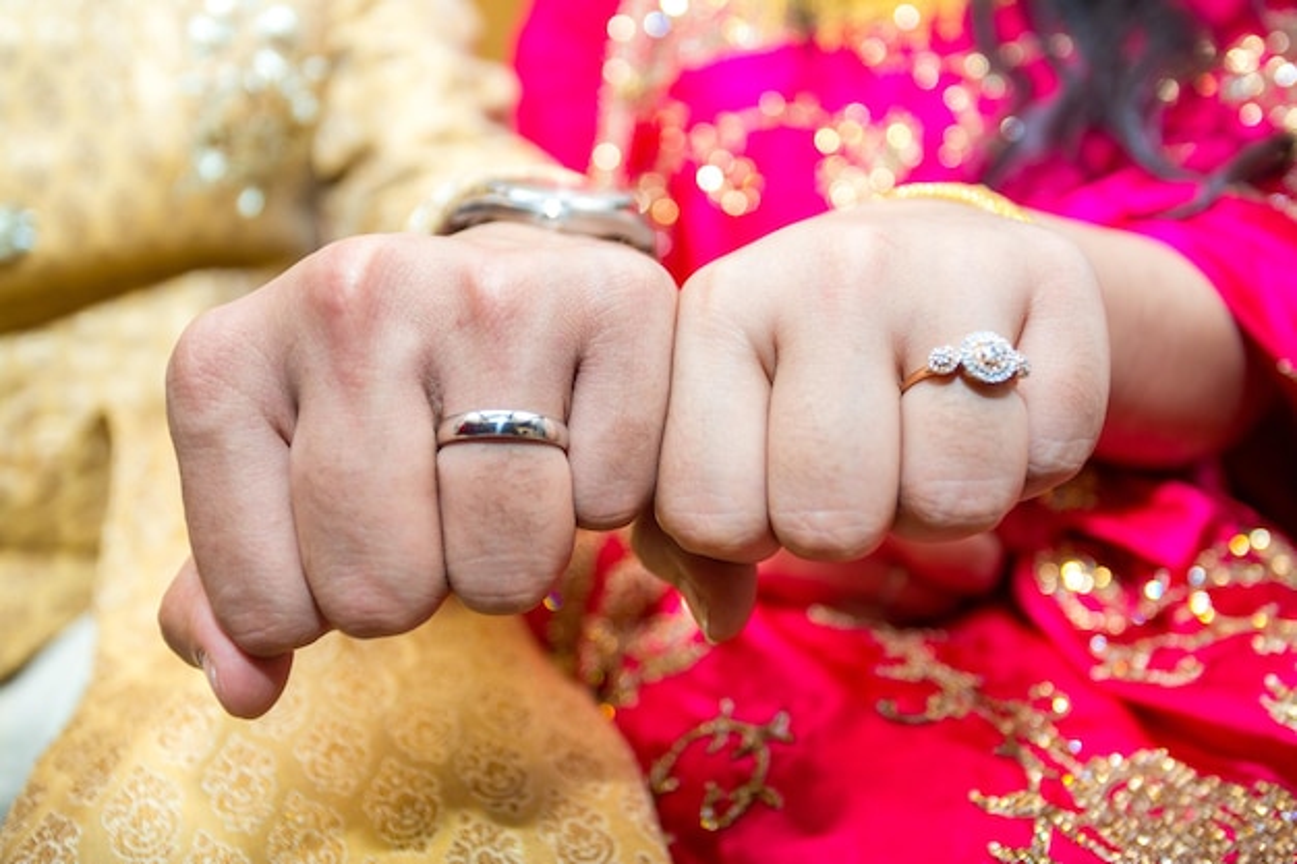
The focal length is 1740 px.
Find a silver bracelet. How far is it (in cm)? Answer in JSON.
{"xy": [552, 210], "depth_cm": 38.1}
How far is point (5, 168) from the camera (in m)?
0.477
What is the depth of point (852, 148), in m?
0.514
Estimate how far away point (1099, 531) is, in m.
0.456
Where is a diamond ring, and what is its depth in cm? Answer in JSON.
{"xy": [972, 361], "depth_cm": 31.0}
